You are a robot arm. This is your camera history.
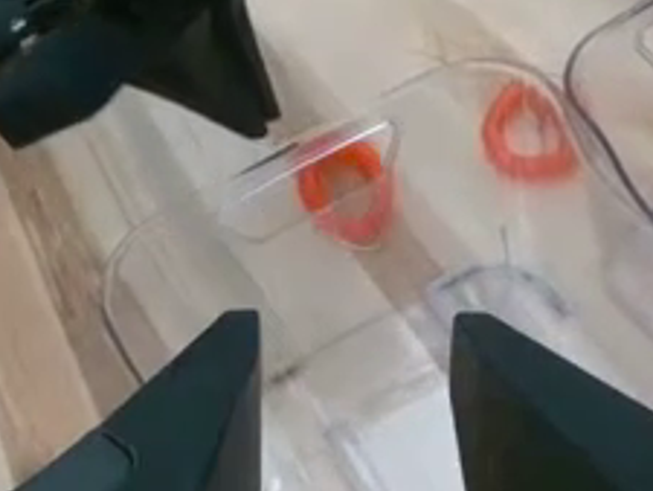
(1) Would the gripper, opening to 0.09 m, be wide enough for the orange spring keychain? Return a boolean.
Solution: true
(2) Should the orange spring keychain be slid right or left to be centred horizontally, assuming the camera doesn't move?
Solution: left
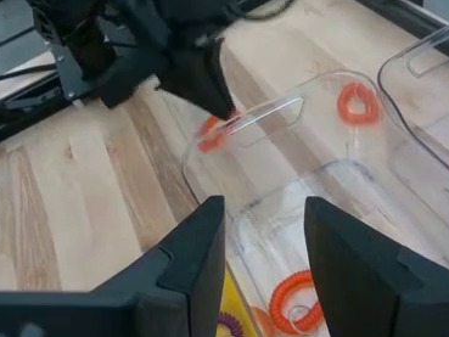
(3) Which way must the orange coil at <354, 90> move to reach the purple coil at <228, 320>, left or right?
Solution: left
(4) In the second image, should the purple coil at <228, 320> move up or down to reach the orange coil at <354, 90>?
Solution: up
